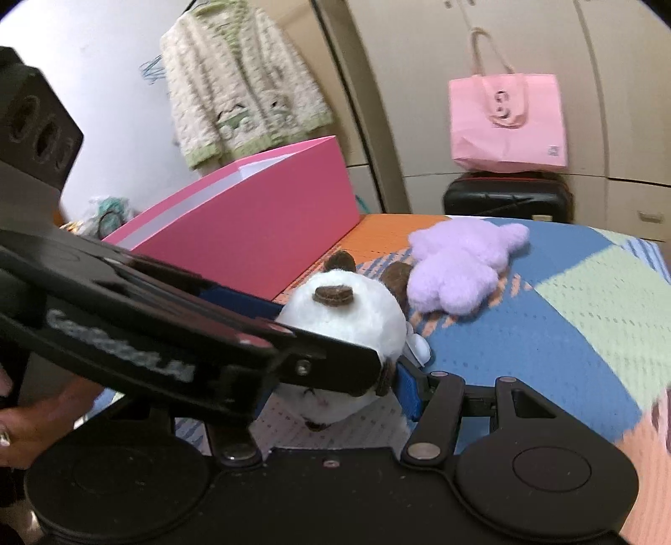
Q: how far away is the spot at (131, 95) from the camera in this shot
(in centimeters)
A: 107.6 centimeters
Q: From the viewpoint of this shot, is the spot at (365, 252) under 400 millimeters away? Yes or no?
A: yes
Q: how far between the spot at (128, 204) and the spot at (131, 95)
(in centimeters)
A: 57.3 centimeters
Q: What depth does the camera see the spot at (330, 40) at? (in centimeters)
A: 63.6 centimeters
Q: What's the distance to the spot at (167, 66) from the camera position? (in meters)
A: 0.732 meters
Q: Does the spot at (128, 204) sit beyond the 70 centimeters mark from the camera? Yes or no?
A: yes
